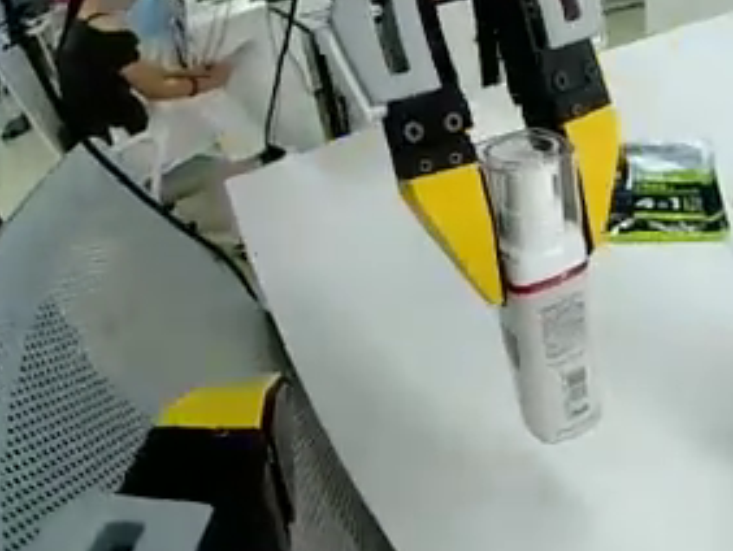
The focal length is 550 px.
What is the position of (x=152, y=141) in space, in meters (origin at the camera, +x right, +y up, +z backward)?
(-0.652, 0.347, -1.517)

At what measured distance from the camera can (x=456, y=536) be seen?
0.771 ft

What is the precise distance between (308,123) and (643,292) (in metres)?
1.76

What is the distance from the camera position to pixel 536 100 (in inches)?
6.39

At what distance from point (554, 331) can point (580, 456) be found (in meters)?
0.11

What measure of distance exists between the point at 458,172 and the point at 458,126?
0.043 feet

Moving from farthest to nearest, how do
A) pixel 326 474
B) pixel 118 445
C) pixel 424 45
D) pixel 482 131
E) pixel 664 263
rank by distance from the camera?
pixel 482 131, pixel 664 263, pixel 326 474, pixel 118 445, pixel 424 45

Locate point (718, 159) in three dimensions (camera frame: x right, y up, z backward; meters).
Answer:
(0.308, 0.093, -0.405)

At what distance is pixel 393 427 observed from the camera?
0.30 meters

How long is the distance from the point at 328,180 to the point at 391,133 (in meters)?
0.41

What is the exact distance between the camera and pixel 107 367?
246 mm

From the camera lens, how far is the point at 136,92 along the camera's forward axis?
1.56m

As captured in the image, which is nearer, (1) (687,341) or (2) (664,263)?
(1) (687,341)

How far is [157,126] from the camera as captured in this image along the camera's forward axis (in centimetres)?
160.6

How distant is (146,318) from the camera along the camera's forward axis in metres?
0.29

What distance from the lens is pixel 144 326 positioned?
28.8 cm

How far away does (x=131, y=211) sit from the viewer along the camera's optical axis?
0.33m

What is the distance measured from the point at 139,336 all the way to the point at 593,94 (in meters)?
0.25

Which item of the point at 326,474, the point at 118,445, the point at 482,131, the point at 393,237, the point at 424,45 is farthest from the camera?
the point at 482,131

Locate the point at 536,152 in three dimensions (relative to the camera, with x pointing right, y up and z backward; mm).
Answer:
(50, 37, -155)

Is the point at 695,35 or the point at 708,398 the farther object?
the point at 695,35

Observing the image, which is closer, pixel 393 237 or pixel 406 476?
pixel 406 476

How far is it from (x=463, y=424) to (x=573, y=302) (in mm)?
137
